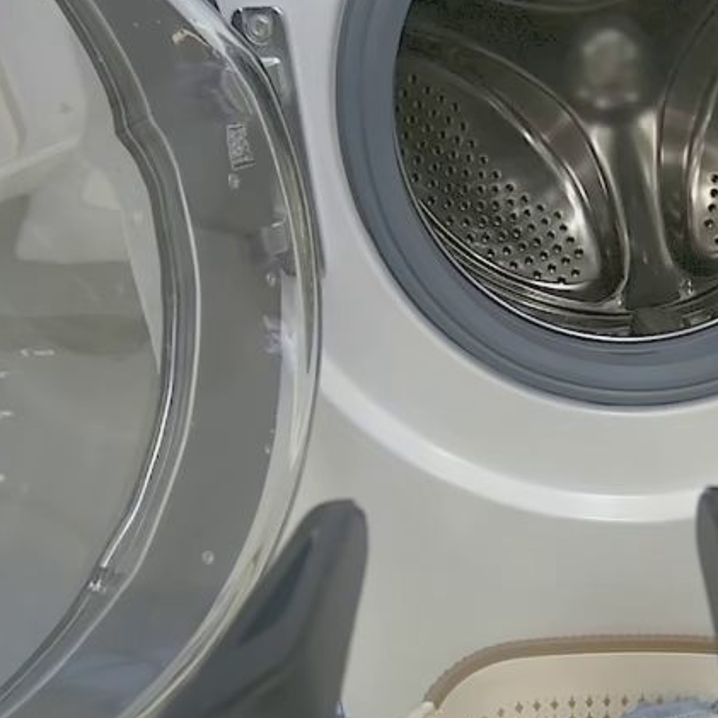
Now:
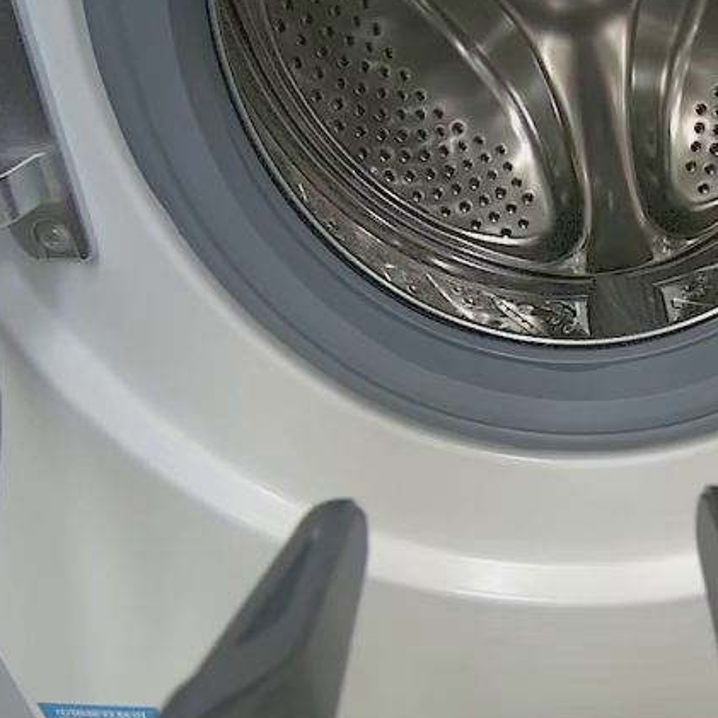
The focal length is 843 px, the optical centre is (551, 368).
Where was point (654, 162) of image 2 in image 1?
[679, 222]
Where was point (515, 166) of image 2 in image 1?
[570, 227]
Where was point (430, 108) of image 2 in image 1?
[503, 184]
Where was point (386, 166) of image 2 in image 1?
[467, 230]
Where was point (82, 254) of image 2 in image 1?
[315, 269]
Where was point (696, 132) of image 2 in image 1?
[712, 196]
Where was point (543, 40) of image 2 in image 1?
[592, 129]
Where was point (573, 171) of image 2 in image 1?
[616, 230]
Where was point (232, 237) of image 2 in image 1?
[413, 256]
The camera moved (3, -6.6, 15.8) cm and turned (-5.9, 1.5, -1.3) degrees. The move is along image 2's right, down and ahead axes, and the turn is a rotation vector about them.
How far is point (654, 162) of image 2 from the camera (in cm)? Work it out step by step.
Same point in image 1: (679, 222)
Lens distortion: small
With the camera's turn undone = (679, 222) rotated by (5.9, -1.5, 1.3) degrees = (664, 134)
Shift in y = 134 - 162 = -28 px
Pixels from centre = 134 - 368 = -234 px
Depth = (focal length * move down - pixels from centre * move ahead) / shift = (843 * (-6.6) - (-234) * 15.8) / (-28) = (-5563.8 - (-3697.2)) / (-28) = -1866.6 / (-28) = 66.7 cm
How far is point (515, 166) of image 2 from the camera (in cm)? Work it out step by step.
Same point in image 1: (570, 227)
Lens distortion: small
With the camera's turn undone = (570, 227) rotated by (5.9, -1.5, 1.3) degrees = (552, 136)
Shift in x = 552 - 515 = 37 px
Pixels from centre = 552 - 551 = 1 px
Depth = (focal length * move right - pixels from centre * move ahead) / shift = (843 * 3 - 1 * 15.8) / 37 = (2529 - 15.8) / 37 = 2513.2 / 37 = 67.9 cm
